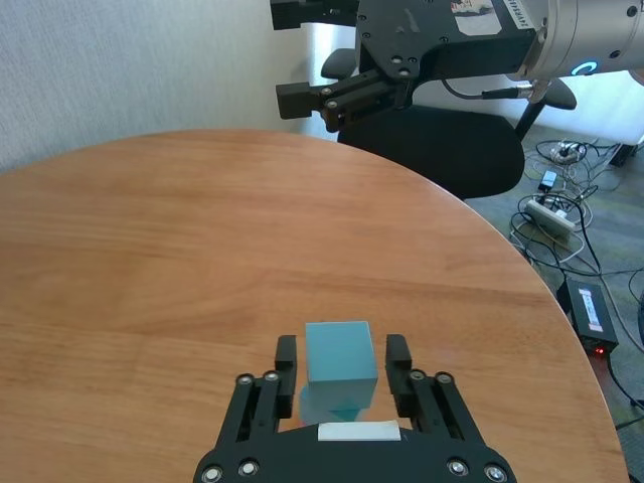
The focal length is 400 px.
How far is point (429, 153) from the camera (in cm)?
112.4
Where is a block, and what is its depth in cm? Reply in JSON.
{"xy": [340, 357], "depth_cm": 16.7}
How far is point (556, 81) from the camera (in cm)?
107.3
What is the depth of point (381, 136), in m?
1.174
